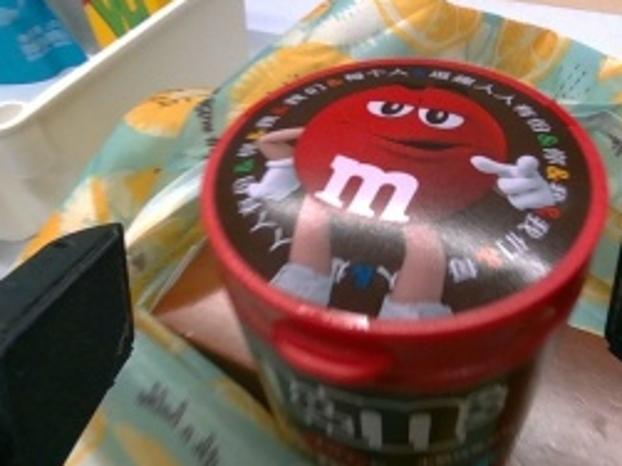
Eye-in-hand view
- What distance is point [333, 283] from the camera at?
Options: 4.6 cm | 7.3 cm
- 7.3 cm
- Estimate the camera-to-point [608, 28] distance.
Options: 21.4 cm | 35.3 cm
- 35.3 cm
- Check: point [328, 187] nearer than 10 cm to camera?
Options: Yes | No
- Yes
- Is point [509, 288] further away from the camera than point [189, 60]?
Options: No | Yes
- No
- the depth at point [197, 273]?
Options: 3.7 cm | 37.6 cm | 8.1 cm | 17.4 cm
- 17.4 cm
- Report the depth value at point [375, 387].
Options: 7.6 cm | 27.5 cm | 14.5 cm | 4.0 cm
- 7.6 cm
